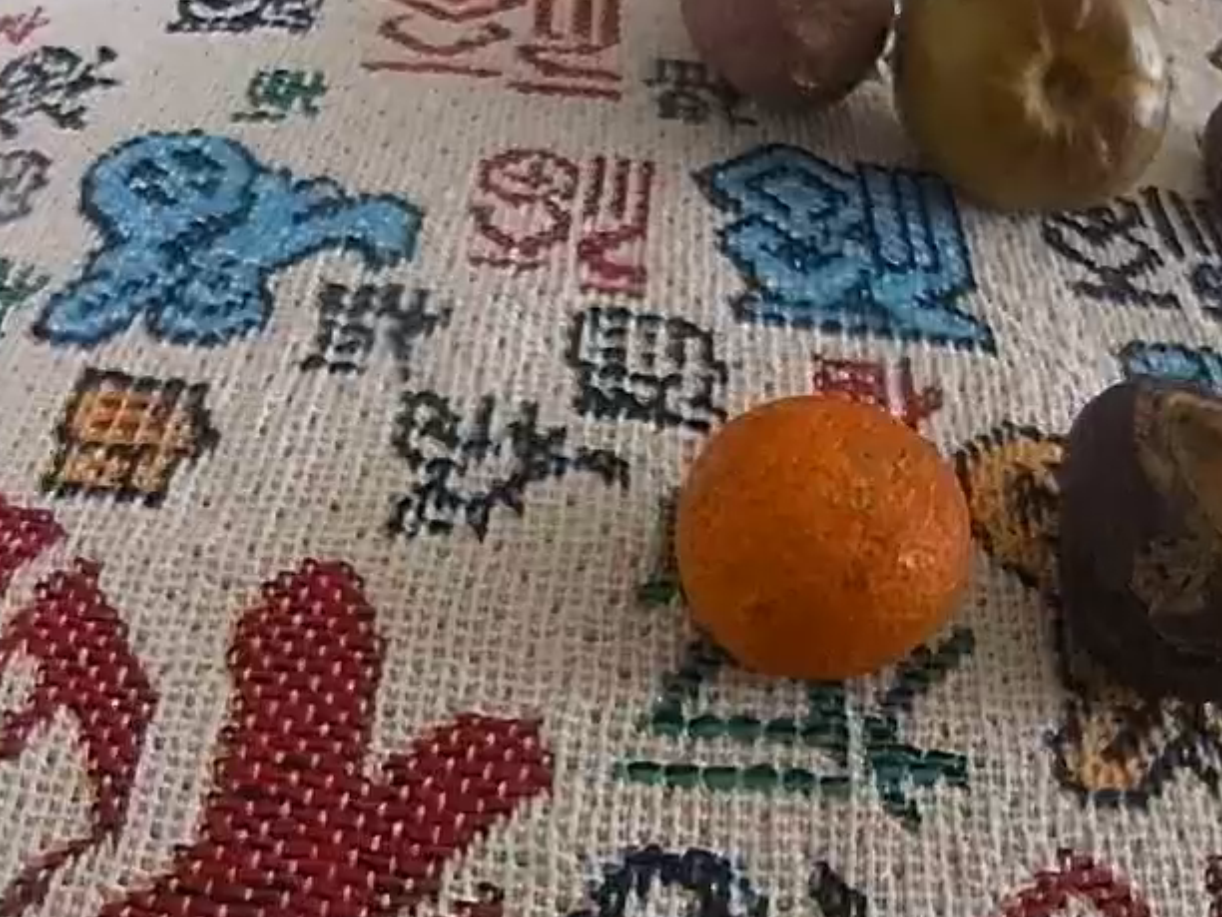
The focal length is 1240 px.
A puck slides from the orange at (819, 522) horizontally toward the left border of the image. Will it go over the image's central vertical line? yes
Which way should the orange at (819, 522) slide to get closer to the centre of the photo, left or right? left
